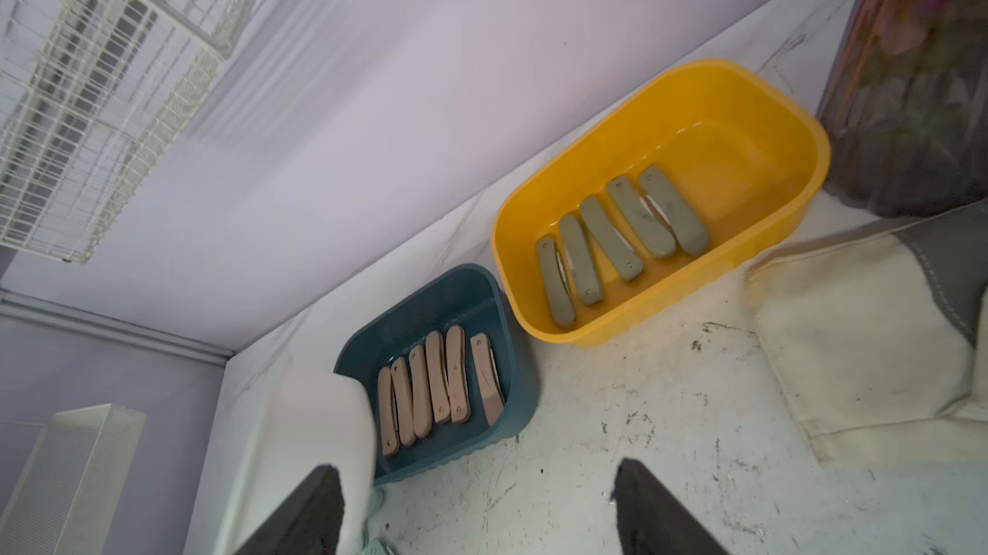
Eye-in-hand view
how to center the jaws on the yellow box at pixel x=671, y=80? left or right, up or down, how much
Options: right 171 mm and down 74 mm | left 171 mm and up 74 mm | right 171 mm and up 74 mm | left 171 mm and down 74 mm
right 171 mm and up 74 mm
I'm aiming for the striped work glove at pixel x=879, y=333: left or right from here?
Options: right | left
right
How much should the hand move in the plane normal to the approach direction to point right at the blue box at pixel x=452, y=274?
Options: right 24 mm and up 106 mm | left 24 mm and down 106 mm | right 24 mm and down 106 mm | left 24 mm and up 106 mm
left 24 mm and down 106 mm
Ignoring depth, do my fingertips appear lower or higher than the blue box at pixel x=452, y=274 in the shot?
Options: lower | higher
lower
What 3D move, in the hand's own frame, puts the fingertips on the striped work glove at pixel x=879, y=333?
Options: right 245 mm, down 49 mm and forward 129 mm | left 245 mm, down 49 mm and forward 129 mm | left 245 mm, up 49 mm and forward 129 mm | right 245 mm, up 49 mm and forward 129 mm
right 245 mm, down 49 mm and forward 129 mm
